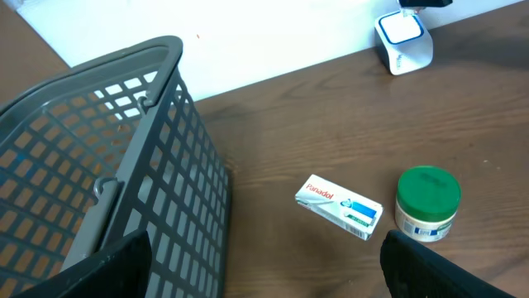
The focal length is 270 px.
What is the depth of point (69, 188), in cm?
43.4
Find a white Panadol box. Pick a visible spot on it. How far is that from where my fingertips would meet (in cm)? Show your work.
Where the fingertips would meet: at (263, 244), depth: about 9.5 cm
White Panadol box: at (340, 205), depth: about 38.9 cm
Forward = object depth - fingertip depth = 38.9 - 9.5 = 29.4 cm
Right of the fingertips: about 10.9 cm
Down from the fingertips: about 4.8 cm
Distance = sqrt(forward^2 + right^2 + down^2) = sqrt(29.4^2 + 10.9^2 + 4.8^2) = 31.7 cm
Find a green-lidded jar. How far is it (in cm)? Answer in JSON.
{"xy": [428, 189], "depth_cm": 31.0}
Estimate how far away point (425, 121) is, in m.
0.479
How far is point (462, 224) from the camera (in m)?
0.353
